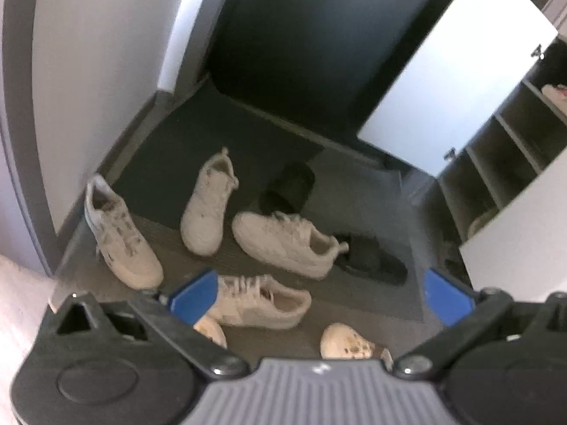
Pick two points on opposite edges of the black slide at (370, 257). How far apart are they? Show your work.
Physical size ≈ 12.3 cm
Edge pixels: (366, 278), (375, 238)
Apparent size = √((375 − 366)² + (278 − 238)²) = 41 px
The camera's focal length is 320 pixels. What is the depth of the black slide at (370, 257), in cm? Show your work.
Distance = focal length × physical size ÷ apparent size = 320 × 12.3 ÷ 41 = 96.0 cm
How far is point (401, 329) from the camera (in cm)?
86.2
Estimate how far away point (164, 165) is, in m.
0.828
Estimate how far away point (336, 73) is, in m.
1.166
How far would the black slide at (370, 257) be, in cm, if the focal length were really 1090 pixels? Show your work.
Distance = focal length × physical size ÷ apparent size = 1090 × 12.3 ÷ 41 = 327.0 cm
